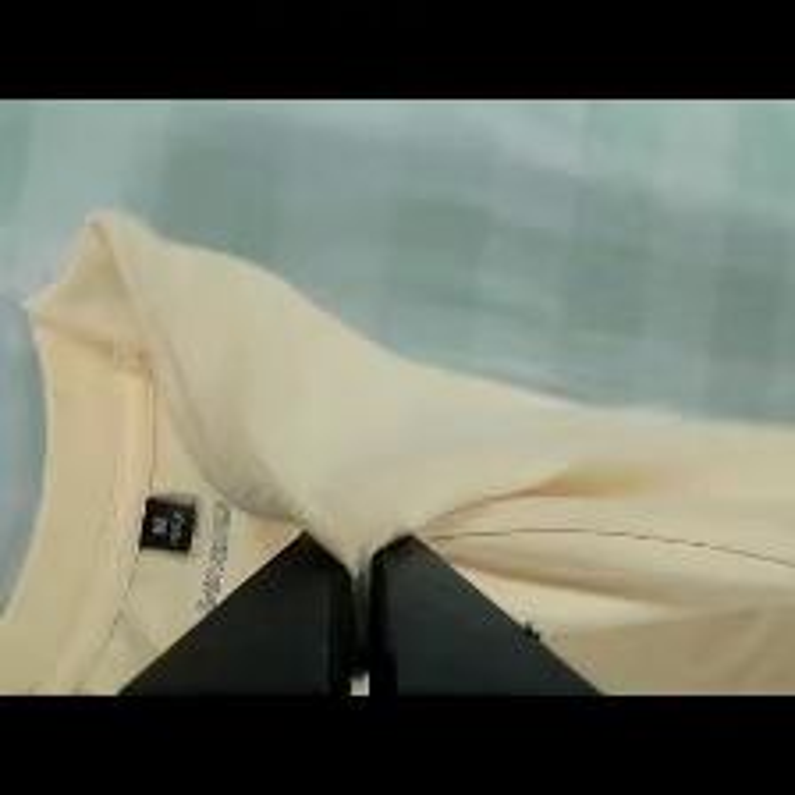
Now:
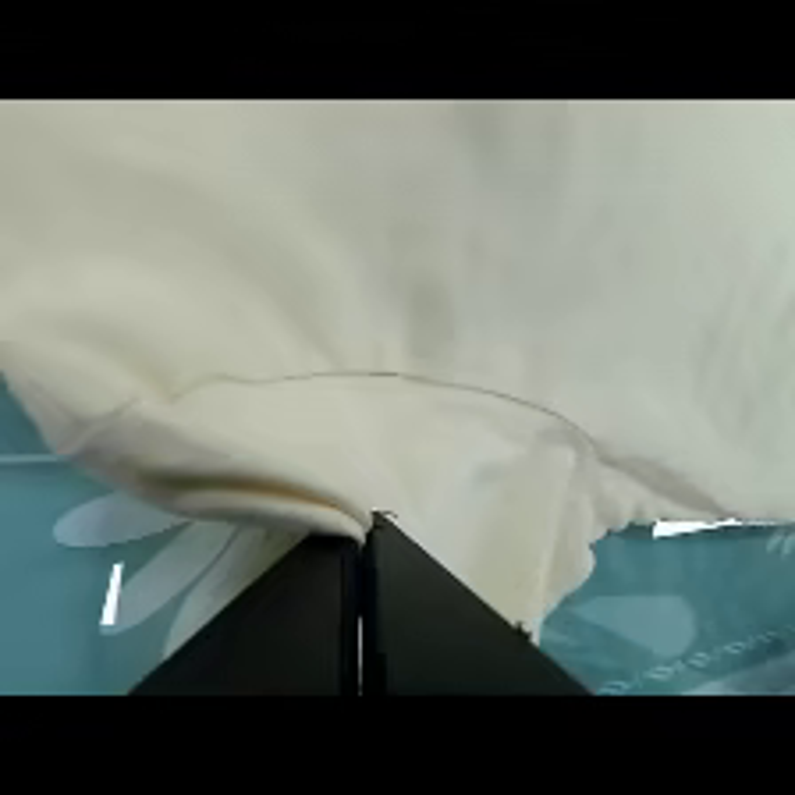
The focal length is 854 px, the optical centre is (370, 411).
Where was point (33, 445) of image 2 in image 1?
out of view
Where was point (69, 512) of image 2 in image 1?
out of view
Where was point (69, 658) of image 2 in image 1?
out of view
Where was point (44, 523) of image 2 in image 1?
out of view
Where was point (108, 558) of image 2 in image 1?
out of view
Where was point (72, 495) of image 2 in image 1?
out of view
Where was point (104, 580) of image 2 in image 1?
out of view
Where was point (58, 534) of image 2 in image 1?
out of view
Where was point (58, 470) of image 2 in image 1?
out of view
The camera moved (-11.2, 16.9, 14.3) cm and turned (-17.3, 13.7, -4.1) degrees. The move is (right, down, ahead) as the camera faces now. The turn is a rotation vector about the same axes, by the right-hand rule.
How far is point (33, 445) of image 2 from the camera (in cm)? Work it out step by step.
Match in image 1: out of view, so can't triangulate
Depth by eye ~ 16.6 cm
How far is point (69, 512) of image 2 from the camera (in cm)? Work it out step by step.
Match in image 1: out of view, so can't triangulate
Depth by eye ~ 17.5 cm
